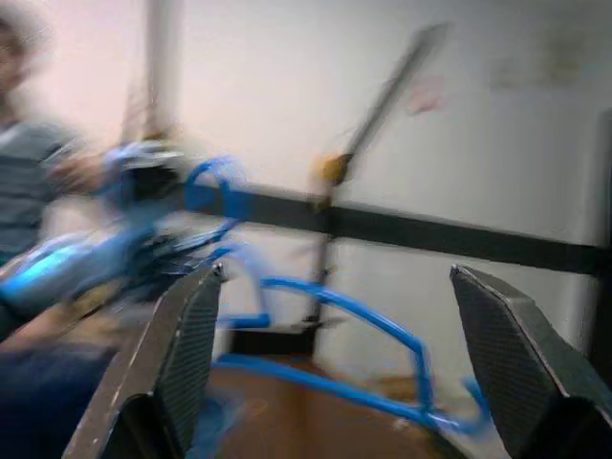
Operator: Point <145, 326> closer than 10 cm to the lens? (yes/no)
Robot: yes
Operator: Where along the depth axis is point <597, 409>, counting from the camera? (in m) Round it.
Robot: 0.06
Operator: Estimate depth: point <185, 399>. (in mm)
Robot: 77
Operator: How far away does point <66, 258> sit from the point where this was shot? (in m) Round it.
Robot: 0.36
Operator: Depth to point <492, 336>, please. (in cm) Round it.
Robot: 9
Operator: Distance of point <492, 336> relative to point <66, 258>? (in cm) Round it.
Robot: 38
